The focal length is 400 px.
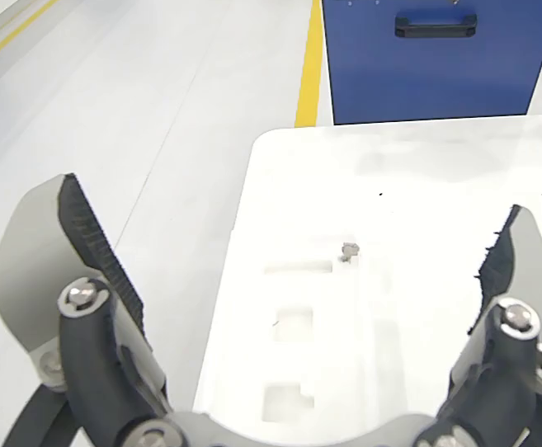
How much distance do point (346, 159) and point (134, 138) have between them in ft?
4.790

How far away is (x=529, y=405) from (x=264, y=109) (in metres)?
1.905

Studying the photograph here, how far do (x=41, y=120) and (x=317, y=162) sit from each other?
1.998 m

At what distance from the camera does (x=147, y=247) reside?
58.27 inches

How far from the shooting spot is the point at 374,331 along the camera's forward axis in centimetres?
47.0

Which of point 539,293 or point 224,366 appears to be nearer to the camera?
point 539,293

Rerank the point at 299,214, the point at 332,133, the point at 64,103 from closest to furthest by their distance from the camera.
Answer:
the point at 299,214, the point at 332,133, the point at 64,103

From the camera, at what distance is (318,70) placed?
6.600ft

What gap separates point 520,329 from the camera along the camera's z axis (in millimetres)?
77

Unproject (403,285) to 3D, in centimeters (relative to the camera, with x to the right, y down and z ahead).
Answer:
(18.3, 8.6, 53.8)

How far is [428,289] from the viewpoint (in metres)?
0.528

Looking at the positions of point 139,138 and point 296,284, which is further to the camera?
point 139,138

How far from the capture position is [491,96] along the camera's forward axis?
28.65 inches

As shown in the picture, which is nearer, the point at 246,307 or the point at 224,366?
the point at 224,366

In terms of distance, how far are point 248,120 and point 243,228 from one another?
128.4 centimetres

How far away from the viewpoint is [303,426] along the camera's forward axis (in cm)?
42.7

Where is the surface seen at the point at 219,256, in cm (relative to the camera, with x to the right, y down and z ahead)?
(-17.5, 11.4, 140.0)

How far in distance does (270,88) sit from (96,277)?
2.023 meters

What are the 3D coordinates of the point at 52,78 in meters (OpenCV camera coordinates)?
(-1.364, -0.900, 2.463)

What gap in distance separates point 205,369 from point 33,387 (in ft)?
3.336

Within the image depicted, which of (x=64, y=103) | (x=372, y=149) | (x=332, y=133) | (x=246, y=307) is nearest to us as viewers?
(x=246, y=307)

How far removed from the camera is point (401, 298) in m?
0.528

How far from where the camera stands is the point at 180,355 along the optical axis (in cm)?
120.6
